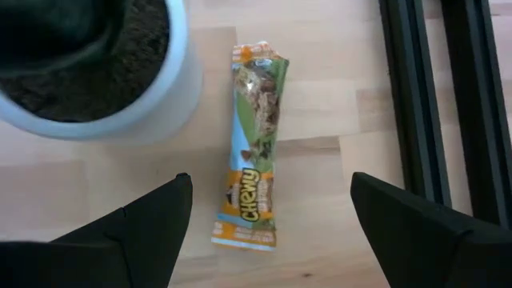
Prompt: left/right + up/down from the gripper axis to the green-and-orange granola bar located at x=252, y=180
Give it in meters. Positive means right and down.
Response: [-0.012, 0.025]

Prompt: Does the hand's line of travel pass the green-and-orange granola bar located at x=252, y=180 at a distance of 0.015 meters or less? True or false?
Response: False

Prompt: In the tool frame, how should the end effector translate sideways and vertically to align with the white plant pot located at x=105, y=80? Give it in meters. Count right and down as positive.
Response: [-0.075, -0.042]

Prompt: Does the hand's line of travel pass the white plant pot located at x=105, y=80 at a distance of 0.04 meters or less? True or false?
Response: False

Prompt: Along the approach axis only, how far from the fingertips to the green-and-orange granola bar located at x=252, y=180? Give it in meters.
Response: 0.052

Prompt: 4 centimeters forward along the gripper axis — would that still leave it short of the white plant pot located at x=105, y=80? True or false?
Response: False

